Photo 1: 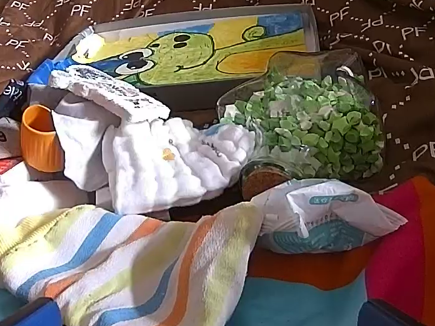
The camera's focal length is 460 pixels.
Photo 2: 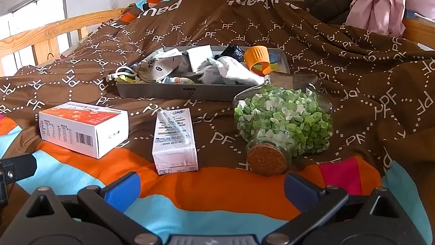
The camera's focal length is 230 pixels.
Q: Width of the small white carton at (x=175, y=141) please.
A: 5.2 cm
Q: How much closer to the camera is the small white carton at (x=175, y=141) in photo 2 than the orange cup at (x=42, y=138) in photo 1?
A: 6.4 cm
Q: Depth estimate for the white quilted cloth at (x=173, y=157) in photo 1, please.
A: 34.8 cm
